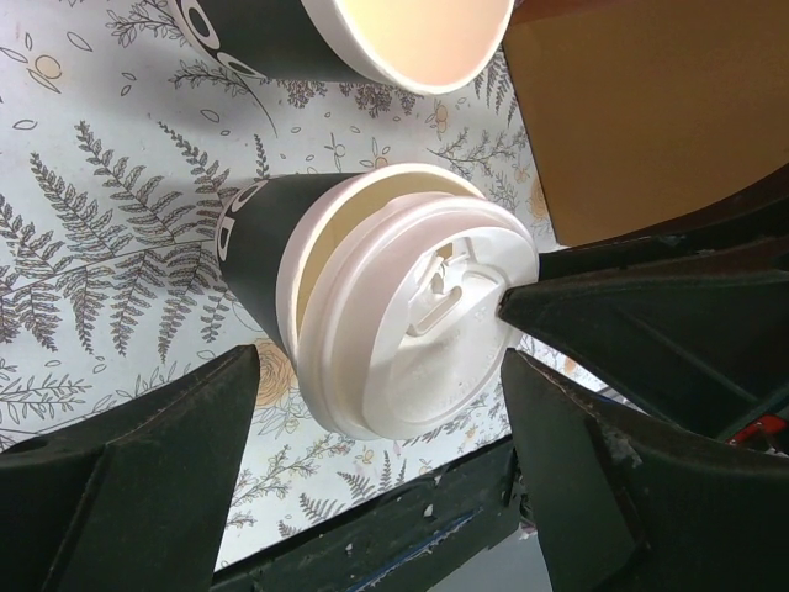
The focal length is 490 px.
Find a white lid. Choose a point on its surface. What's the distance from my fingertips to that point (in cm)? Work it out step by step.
Where the fingertips would meet: pixel (380, 359), depth ≈ 14.9 cm
White lid: pixel (403, 339), depth ≈ 14.0 cm
Ahead = object depth - fingertip depth = 14.0 - 14.9 = -0.9 cm
Right of the fingertips ≈ 0.7 cm
Down from the fingertips ≈ -0.7 cm
Distance = sqrt(ahead^2 + right^2 + down^2) = sqrt((-0.9)^2 + 0.7^2 + (-0.7)^2) = 1.3 cm
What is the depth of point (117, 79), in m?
0.179
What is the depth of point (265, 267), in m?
0.156
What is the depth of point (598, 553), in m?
0.083
